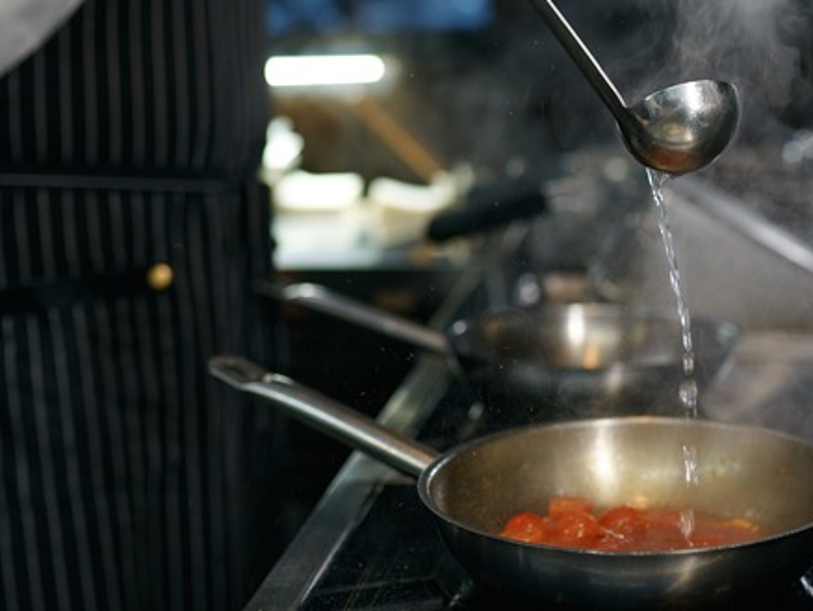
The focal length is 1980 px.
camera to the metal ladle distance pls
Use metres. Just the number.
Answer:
1.19
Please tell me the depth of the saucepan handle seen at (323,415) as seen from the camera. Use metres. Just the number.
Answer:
1.19
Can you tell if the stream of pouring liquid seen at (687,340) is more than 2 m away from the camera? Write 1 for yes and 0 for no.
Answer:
0
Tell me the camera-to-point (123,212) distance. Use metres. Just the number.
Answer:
1.51
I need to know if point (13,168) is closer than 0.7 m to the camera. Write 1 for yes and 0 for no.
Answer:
0
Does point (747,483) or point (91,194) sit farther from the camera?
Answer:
point (91,194)
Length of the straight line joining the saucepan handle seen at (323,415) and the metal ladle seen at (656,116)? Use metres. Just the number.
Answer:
0.27
